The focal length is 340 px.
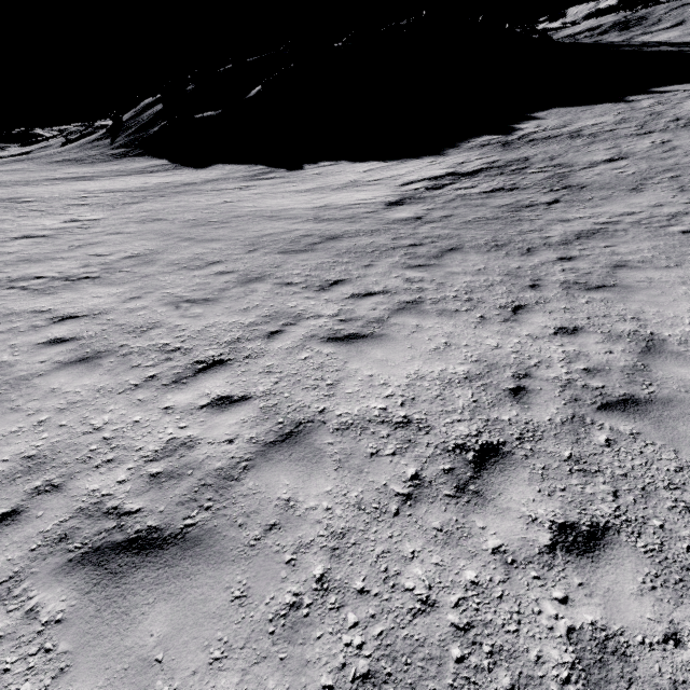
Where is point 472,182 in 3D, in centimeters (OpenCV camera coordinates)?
(703, -893, 1898)

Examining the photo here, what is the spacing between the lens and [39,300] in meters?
8.25

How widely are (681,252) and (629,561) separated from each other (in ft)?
32.4

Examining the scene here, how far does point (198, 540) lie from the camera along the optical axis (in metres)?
3.07

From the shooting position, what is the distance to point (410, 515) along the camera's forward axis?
3260 mm

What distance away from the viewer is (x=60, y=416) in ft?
14.7

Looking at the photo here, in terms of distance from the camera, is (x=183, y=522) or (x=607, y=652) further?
(x=183, y=522)

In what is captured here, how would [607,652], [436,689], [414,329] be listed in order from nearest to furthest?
[436,689] → [607,652] → [414,329]

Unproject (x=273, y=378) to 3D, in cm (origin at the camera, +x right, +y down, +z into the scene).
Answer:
(-107, 50, 513)

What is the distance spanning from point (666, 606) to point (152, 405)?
18.2 feet

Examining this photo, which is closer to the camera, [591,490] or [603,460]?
[591,490]

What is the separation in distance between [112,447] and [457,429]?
406 centimetres

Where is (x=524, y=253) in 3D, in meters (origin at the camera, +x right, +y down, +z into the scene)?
(5.06, -2.57, 9.72)

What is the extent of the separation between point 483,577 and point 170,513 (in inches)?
112

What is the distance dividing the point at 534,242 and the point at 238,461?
1063cm

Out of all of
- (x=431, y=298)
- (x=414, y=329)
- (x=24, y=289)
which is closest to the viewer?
(x=414, y=329)

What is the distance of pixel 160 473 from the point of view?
3670mm

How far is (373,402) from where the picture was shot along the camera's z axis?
4.60 meters

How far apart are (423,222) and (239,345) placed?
9938mm

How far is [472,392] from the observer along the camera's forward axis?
15.6 feet

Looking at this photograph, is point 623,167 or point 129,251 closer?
point 129,251

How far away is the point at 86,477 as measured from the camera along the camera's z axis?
364 centimetres

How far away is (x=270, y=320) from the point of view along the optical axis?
6.89 meters
